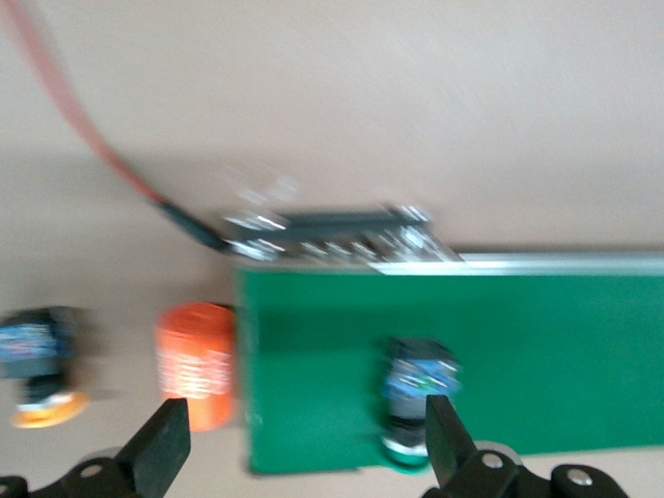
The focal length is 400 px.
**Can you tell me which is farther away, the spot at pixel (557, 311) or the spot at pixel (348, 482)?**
the spot at pixel (348, 482)

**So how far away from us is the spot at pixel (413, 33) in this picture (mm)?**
256 mm

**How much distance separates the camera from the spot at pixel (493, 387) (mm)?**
269 mm

